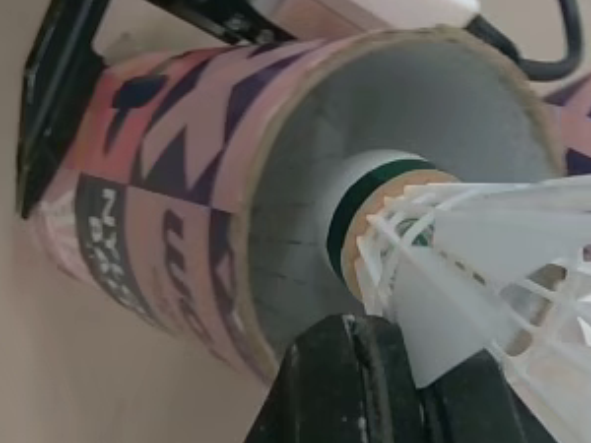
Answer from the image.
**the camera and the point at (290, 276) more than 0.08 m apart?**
Yes.

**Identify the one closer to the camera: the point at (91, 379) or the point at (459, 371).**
point at (459, 371)

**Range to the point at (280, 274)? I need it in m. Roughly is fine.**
0.12

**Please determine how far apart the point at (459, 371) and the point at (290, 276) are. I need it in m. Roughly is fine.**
0.05

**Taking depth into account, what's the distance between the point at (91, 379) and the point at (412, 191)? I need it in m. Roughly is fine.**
0.15

